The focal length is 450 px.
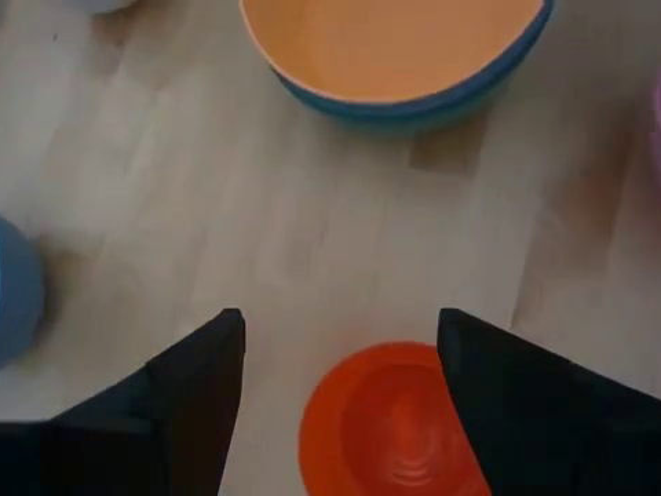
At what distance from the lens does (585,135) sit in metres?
0.29

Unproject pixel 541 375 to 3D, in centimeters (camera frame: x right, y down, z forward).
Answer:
(3.4, 2.0, 7.3)

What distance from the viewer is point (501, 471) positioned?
3.23 inches

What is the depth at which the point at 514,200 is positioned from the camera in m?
0.29

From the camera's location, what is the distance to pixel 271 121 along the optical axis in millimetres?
337

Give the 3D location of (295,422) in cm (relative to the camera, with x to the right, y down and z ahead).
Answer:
(-2.4, 11.6, 29.6)

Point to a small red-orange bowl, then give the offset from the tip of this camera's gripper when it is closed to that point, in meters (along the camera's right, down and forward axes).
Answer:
[386, 426], offset (0.030, 0.092, 0.171)

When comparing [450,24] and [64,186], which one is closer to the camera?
[450,24]

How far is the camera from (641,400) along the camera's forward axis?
66mm

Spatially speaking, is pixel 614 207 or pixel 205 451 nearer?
pixel 205 451

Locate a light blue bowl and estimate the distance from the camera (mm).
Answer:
(415, 108), 230 mm

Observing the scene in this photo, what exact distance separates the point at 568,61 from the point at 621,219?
0.363 feet

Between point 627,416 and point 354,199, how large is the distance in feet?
0.85

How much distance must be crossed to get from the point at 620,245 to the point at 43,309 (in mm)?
418

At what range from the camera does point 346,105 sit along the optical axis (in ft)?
0.77

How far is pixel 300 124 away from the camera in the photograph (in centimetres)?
33.2

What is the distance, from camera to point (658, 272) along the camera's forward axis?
27.1cm

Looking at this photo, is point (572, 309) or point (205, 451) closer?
point (205, 451)

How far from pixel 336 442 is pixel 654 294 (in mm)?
209
